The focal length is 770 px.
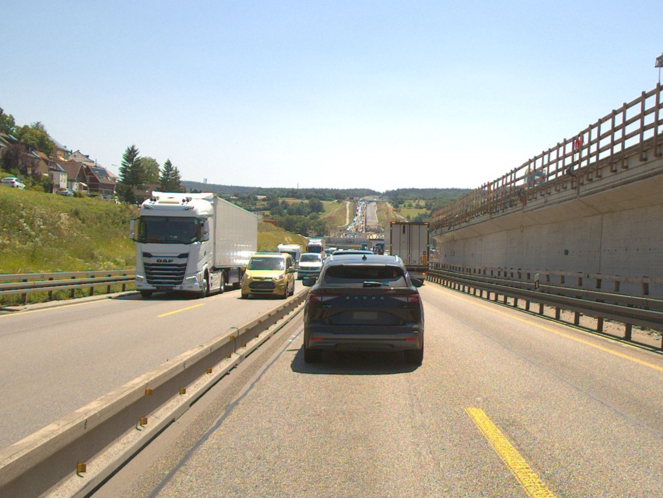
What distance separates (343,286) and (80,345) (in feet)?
18.1

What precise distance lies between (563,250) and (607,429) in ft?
94.9

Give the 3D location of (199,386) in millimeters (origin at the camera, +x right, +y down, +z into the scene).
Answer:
(-1465, 1450, 8641)

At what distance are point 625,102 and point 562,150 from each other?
23.4 ft

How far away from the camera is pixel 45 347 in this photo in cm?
1324

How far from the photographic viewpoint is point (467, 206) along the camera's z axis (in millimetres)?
59553

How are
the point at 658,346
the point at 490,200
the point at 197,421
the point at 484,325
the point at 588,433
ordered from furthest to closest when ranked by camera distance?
the point at 490,200
the point at 484,325
the point at 658,346
the point at 197,421
the point at 588,433

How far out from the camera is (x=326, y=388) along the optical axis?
9218 millimetres

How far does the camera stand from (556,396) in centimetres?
876

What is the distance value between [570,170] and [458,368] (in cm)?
2047

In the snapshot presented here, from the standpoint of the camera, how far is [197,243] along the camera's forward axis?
99.0 feet

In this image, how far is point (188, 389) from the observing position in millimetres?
8134

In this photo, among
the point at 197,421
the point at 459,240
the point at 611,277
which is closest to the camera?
the point at 197,421

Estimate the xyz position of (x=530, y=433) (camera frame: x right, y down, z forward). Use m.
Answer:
(1.81, 1.60, 6.89)

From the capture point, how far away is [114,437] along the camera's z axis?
574 centimetres

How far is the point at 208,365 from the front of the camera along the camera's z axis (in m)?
9.47

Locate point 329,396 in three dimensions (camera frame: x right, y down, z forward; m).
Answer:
(-0.02, 1.58, 8.66)

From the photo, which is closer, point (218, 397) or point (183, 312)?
point (218, 397)

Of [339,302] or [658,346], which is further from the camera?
[658,346]

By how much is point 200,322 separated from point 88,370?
7772mm

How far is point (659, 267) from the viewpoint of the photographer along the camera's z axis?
2362 cm

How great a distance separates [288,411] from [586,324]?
1380 cm

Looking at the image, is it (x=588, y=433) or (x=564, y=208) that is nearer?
(x=588, y=433)
